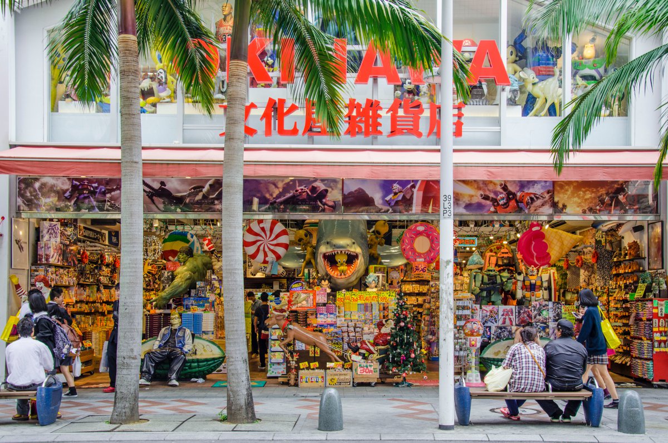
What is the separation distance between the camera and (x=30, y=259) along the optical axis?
45.8 ft

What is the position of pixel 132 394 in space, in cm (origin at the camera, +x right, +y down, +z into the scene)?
(-273, 234, 930)

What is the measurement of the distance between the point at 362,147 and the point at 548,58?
450 cm

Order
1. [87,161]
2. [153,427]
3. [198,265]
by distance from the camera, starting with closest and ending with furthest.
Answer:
[153,427] < [87,161] < [198,265]

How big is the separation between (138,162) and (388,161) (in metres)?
4.82

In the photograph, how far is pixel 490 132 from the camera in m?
14.4

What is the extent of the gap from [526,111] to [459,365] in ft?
17.9

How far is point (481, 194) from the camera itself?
44.8 feet

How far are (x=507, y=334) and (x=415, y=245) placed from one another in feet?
9.35

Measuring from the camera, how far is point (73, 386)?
12.2 meters

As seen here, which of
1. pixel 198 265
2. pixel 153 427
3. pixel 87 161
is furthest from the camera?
pixel 198 265

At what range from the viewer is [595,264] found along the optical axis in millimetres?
16469

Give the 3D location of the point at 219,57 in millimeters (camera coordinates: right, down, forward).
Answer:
(-2426, -3470, 14578)

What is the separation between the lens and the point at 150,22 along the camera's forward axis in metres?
11.1

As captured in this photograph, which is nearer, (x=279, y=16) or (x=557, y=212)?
(x=279, y=16)

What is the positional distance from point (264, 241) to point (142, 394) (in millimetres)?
3780

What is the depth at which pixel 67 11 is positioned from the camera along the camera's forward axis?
1467 cm

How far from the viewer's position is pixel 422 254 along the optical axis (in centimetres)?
1382

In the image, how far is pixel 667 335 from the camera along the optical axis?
13281 mm

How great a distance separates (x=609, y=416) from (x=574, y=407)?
956 millimetres

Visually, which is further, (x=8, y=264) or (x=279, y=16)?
(x=8, y=264)

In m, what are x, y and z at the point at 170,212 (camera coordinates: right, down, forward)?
(-3.26, -0.19, 13.71)
